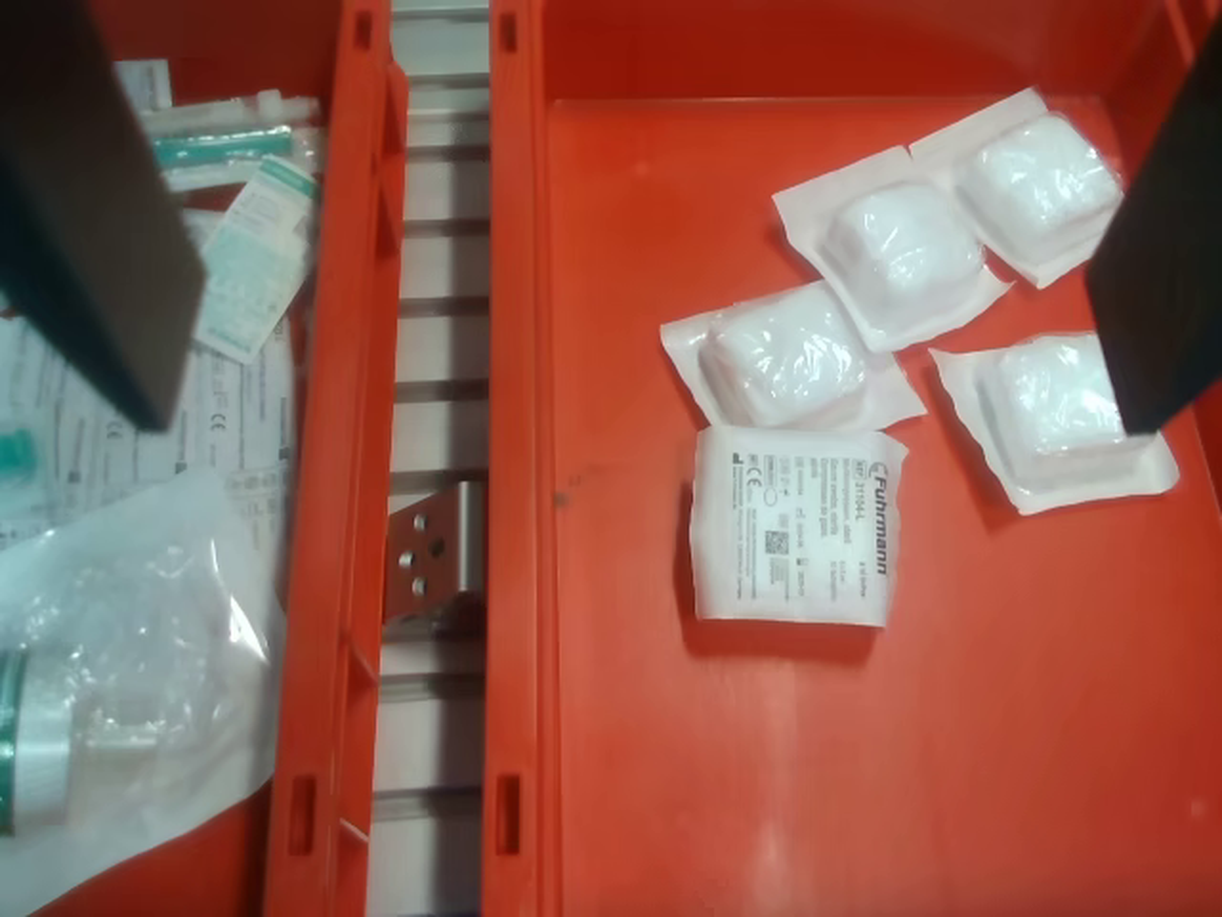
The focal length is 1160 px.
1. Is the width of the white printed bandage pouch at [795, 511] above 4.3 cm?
Yes
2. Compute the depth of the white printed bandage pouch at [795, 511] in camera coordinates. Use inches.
The white printed bandage pouch at [795, 511] sits about 16.2 in away.
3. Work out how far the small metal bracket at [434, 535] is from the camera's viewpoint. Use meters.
It's about 0.407 m away.
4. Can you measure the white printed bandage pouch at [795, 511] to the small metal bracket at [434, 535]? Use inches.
roughly 5.0 in
